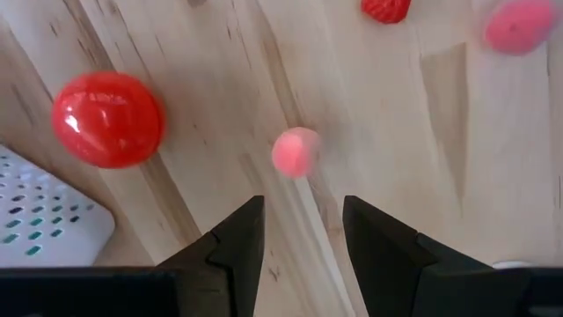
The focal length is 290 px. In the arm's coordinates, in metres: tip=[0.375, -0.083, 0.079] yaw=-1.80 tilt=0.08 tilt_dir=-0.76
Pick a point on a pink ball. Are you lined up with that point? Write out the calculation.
Pink ball: at (297, 142)
Spot straight below the gripper: (296, 162)
Offset right in the image ≈ 0.001 m
Offset up in the image ≈ 0.013 m
Image right, in the arm's axes = (cos(yaw), sin(yaw)) = (cos(-1.80), sin(-1.80)) = (-0.227, -0.974)
Image up, in the arm's axes = (-sin(yaw), cos(yaw)) = (0.974, -0.227)
Move = offset right × image right + offset up × image up = 0.001 × (-0.227, -0.974) + 0.013 × (0.974, -0.227) = (0.012, -0.004) m
Goal = tip + move = (0.375, -0.083) + (0.012, -0.004) = (0.387, -0.087) m
Length of the move = √(0.012² + (-0.004)²) = 0.013 m
Lined up (within 0.02 m)? 0.013 < 0.02, so yes
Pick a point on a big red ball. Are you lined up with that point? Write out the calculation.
Big red ball: at (108, 117)
Spot straight below the gripper: (296, 162)
Offset right in the image ≈ -0.098 m
Offset up in the image ≈ 0.031 m
Image right, in the arm's axes = (cos(yaw), sin(yaw)) = (cos(-1.80), sin(-1.80)) = (-0.227, -0.974)
Image up, in the arm's axes = (-sin(yaw), cos(yaw)) = (0.974, -0.227)
Move = offset right × image right + offset up × image up = -0.098 × (-0.227, -0.974) + 0.031 × (0.974, -0.227) = (0.052, 0.088) m
Goal = tip + move = (0.375, -0.083) + (0.052, 0.088) = (0.427, 0.005) m
Length of the move = √(0.052² + 0.088²) = 0.102 m
Lined up (within 0.02 m)? 0.102 ≥ 0.02, so no
